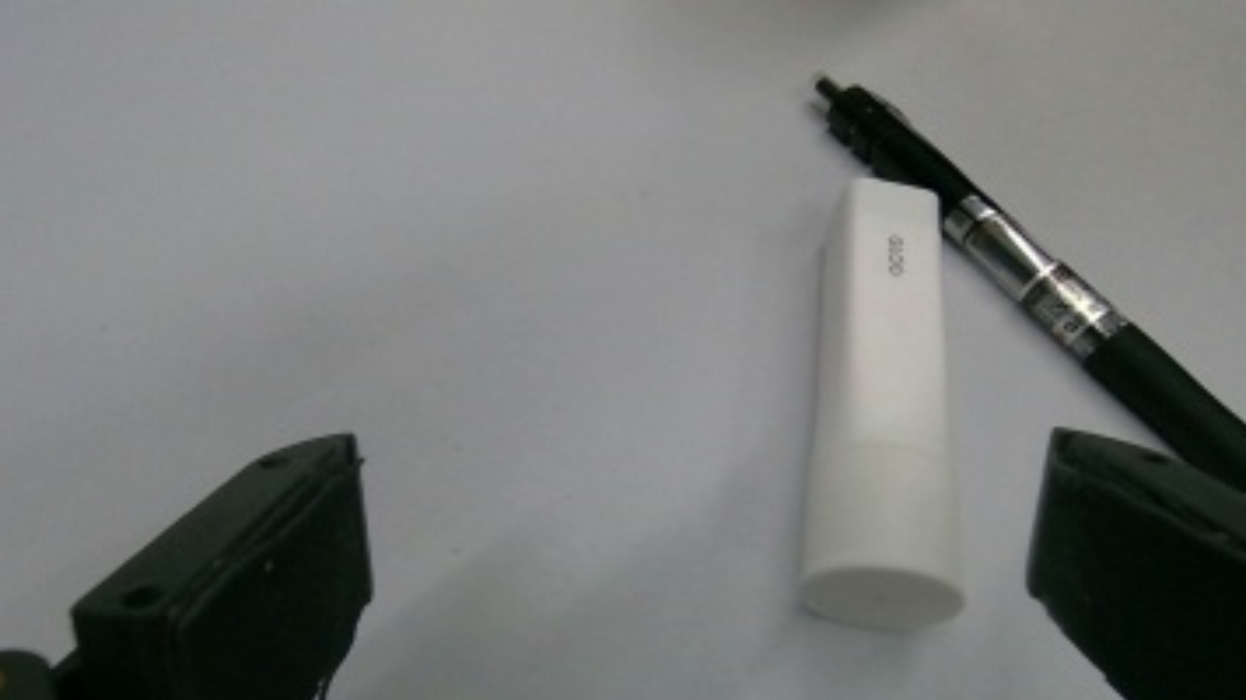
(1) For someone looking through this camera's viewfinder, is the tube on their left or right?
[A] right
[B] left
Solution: [A] right
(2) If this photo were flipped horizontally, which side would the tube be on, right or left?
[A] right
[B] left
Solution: [B] left
